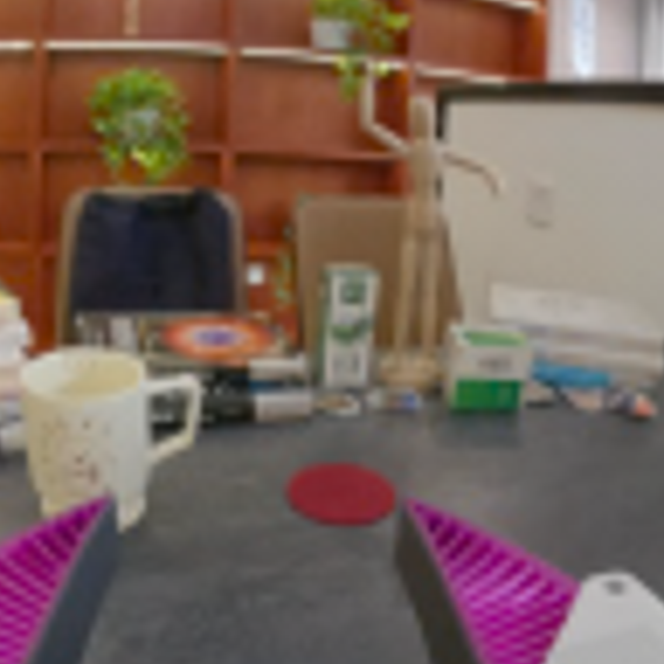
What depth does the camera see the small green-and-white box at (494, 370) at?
62.9 centimeters
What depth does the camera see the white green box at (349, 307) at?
65.5 centimeters
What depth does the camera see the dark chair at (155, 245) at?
114.3 centimeters
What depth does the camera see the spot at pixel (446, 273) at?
141.7 centimeters
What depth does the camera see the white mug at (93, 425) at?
35.1 centimeters
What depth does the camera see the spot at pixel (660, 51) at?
265.8 centimeters
